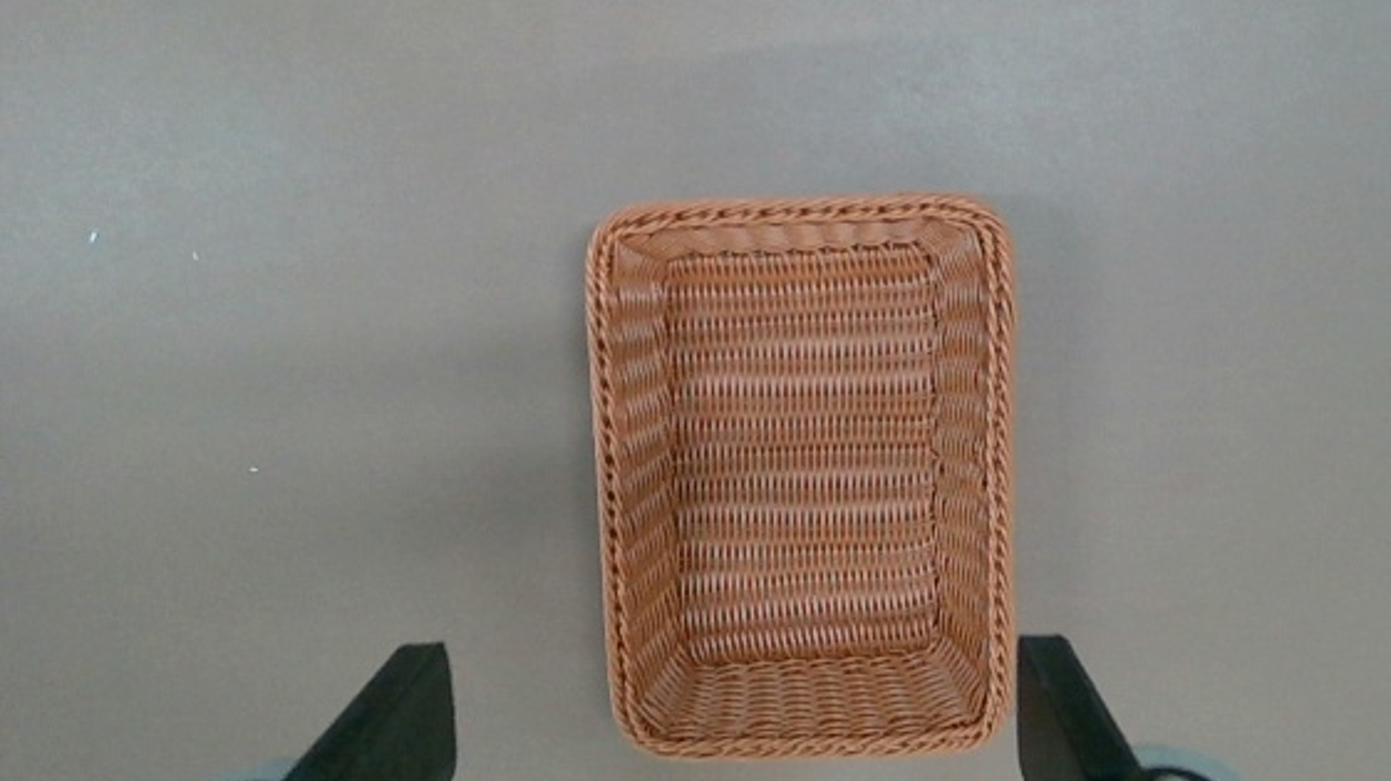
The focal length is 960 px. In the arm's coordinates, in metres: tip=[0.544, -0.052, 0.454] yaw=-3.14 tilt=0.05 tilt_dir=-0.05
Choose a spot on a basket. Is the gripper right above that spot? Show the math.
Basket: pixel (802, 358)
Spot straight below the gripper: (809, 321)
Offset right in the image ~ -0.005 m
Offset up in the image ~ -0.024 m
Image right, in the arm's axes = (cos(yaw), sin(yaw)) = (cos(-3.14), sin(-3.14)) = (-1.000, -0.002)
Image up, in the arm's axes = (-sin(yaw), cos(yaw)) = (0.002, -1.000)
Move = offset right * image right + offset up * image up = -0.005 * (-1.000, -0.002) + (-0.024) * (0.002, -1.000) = (0.005, 0.024) m
Target = tip + move = (0.544, -0.052) + (0.005, 0.024) = (0.549, -0.028) m
Distance to move = sqrt(0.005**2 + 0.024**2) = 0.025 m
Lined up (within 0.02 m)? 0.025 >= 0.02, so no
